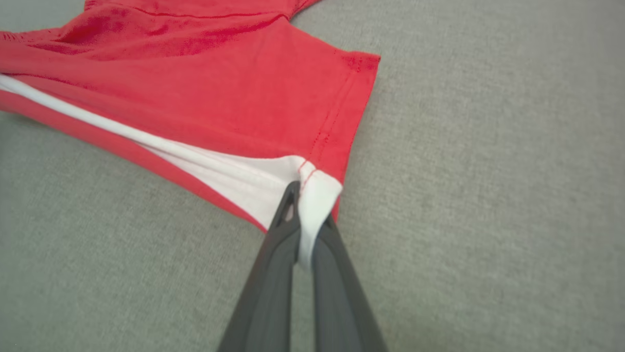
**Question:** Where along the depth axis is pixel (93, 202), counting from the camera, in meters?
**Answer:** 0.161 meters

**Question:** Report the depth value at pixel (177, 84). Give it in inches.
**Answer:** 7.2 inches

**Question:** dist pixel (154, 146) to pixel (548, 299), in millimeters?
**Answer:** 230 millimeters

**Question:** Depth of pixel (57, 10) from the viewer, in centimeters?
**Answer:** 27.3 centimeters

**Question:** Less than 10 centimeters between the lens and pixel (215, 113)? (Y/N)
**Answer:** N

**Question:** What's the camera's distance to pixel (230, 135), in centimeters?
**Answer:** 15.6 centimeters

